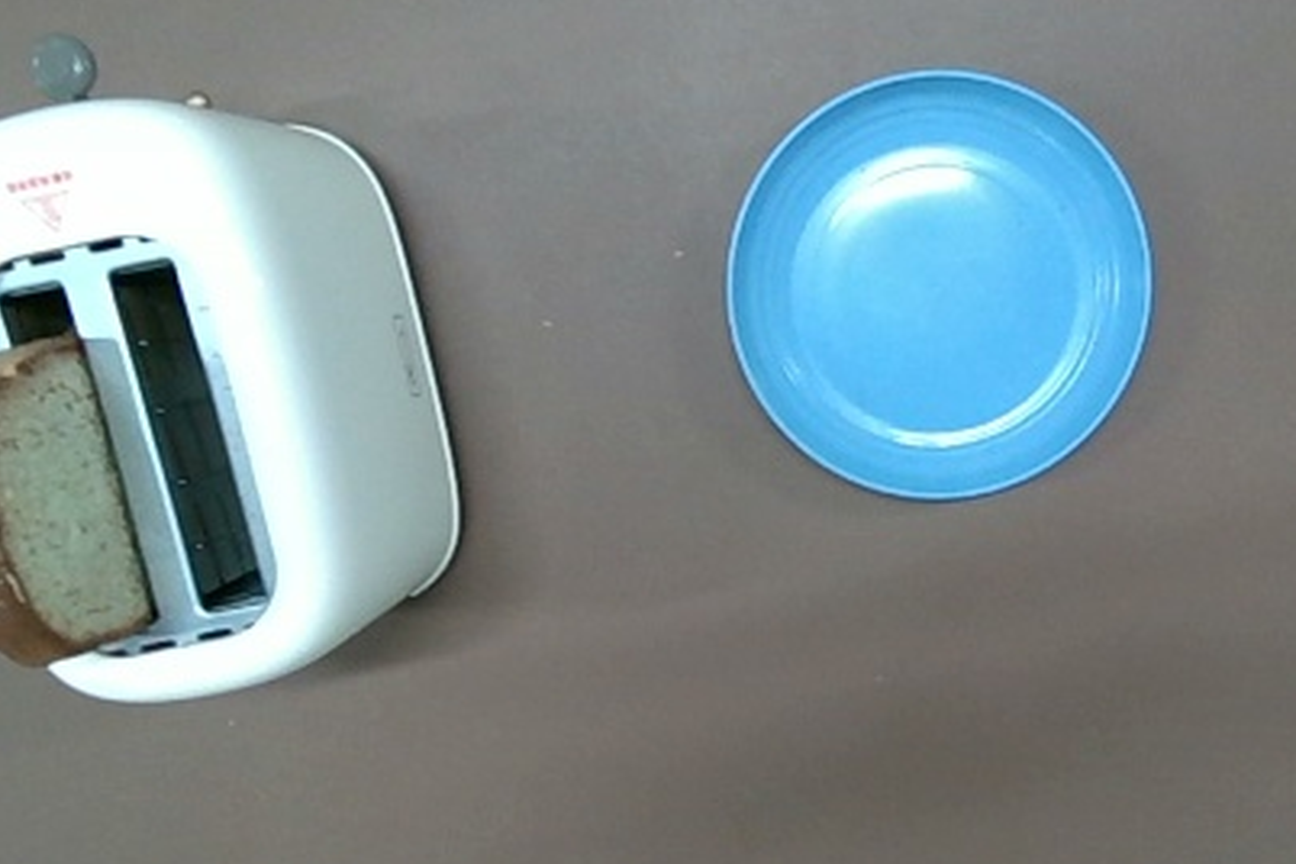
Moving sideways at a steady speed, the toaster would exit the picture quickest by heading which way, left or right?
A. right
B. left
B
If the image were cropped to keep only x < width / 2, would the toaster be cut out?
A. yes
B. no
B
